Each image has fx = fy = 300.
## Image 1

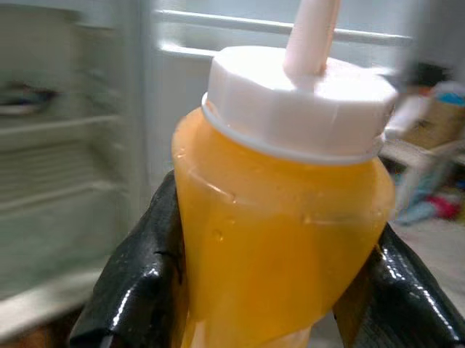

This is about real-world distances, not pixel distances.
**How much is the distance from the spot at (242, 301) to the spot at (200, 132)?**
approx 39 mm

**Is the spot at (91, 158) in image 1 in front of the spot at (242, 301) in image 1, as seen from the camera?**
No

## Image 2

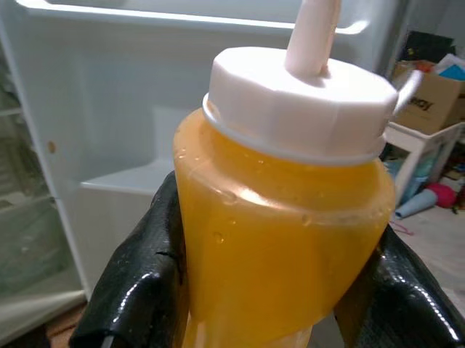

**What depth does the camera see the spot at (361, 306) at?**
I'd estimate 63 mm.

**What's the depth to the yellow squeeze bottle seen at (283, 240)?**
54 mm or so.

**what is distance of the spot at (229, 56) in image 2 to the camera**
Depth: 63 mm.

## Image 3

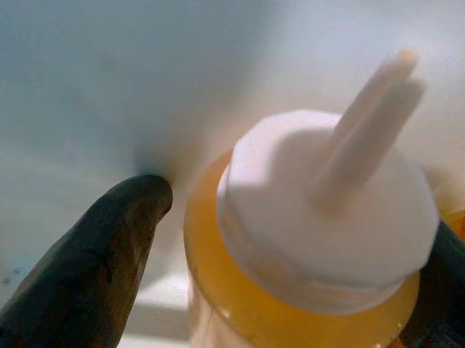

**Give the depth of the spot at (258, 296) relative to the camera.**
The depth is 58 mm.

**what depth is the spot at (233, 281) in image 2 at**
Maybe 60 mm.

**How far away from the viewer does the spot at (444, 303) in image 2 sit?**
I'd estimate 55 mm.

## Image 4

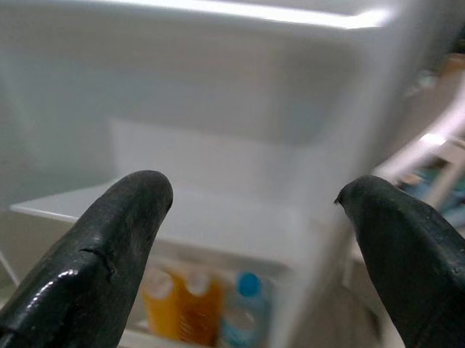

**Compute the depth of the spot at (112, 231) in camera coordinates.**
It's about 64 mm away.

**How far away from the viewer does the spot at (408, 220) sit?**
Approximately 70 mm.

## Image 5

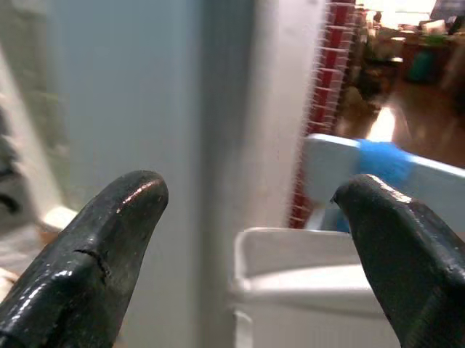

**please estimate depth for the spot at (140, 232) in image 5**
78 mm, roughly.

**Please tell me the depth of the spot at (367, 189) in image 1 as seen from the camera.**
Estimated at 62 mm.

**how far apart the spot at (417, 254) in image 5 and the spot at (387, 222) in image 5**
Estimated: 12 mm.

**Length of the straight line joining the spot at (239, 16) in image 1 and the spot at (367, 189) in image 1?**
I get 380 mm.

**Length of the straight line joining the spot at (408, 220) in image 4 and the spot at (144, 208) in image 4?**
I'd say 70 mm.

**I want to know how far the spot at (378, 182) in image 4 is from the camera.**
Looks like 91 mm.

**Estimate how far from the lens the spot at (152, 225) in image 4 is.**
Around 91 mm.

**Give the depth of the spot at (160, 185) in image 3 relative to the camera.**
I'd say 81 mm.

